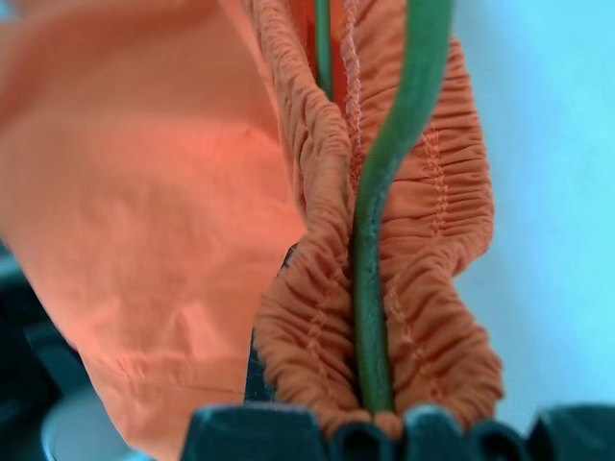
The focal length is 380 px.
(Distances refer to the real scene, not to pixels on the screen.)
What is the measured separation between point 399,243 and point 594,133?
0.195 metres

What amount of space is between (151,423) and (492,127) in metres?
0.256

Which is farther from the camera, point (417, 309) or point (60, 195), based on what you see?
point (60, 195)

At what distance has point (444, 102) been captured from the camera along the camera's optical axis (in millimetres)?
121

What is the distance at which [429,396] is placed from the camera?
0.086 m

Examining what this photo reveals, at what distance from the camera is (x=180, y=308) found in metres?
0.198

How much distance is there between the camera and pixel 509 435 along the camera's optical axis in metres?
0.058

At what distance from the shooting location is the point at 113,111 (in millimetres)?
208

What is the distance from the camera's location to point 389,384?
0.297ft

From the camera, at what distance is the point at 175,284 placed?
200mm

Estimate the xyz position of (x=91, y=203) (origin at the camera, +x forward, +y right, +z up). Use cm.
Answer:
(20.6, -11.5, 1.5)

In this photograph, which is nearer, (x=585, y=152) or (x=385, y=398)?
(x=385, y=398)

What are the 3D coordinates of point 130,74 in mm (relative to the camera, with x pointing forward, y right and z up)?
(212, -97, 87)

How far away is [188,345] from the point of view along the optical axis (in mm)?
196

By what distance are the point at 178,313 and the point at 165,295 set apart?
0.012 m

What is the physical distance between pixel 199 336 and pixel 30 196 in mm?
121

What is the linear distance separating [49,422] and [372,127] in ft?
1.143

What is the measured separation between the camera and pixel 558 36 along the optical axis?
233mm

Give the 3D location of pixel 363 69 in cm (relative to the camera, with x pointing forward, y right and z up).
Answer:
(12.1, 1.9, 5.1)

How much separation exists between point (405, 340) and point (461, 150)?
6.4cm
